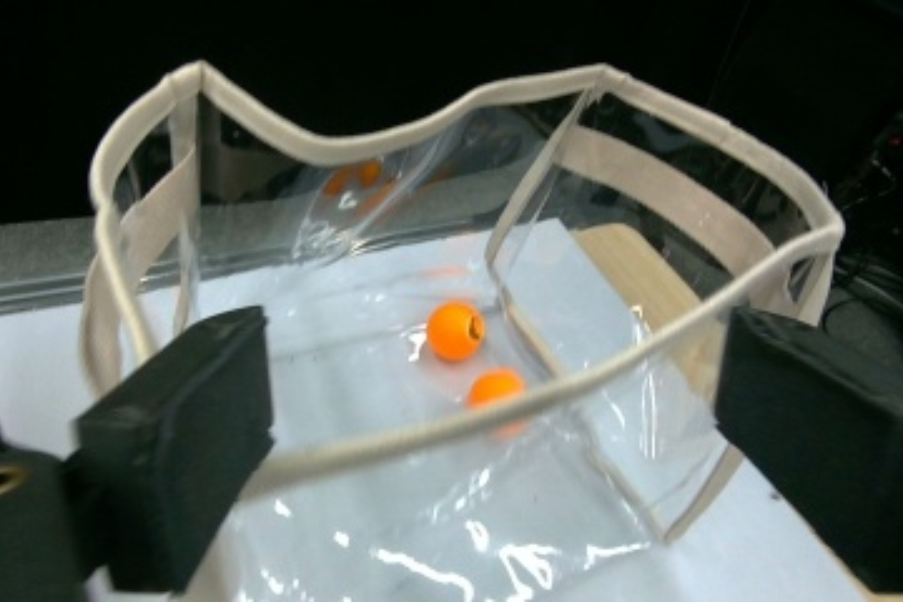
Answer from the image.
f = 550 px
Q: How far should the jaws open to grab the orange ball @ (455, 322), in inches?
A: 1.5 in
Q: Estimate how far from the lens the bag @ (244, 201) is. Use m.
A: 0.255 m
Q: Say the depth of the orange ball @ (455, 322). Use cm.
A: 36.8 cm
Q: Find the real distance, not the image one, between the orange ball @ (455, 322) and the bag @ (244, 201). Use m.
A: 0.163 m
